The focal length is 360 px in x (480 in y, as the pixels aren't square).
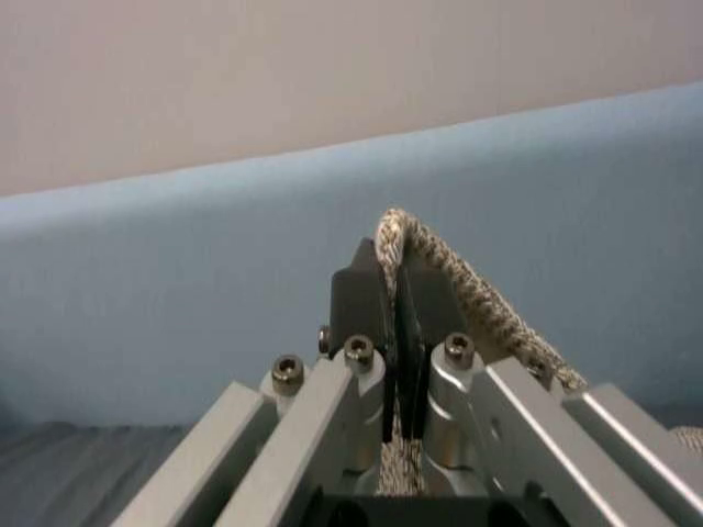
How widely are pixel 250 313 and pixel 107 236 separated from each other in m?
0.274

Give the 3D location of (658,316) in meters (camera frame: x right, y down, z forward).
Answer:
(0.494, 0.060, 0.558)

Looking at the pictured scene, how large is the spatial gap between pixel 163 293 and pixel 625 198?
765 mm

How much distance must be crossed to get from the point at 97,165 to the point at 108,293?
0.238m

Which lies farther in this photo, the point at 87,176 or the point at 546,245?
the point at 87,176

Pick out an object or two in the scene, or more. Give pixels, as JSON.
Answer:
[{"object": "knit hem", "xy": [475, 292]}]

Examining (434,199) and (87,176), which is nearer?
(434,199)

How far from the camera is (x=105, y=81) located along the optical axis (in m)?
0.697

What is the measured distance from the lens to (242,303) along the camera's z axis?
2.097 ft

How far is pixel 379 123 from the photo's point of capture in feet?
2.195

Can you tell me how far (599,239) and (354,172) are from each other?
0.382 meters

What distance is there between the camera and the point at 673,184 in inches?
19.71

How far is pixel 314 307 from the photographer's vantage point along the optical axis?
626 mm

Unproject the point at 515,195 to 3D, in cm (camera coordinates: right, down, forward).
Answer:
(25.3, -8.0, 53.3)

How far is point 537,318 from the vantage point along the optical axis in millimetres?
583

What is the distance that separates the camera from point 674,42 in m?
0.581

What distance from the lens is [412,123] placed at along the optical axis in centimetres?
66.3
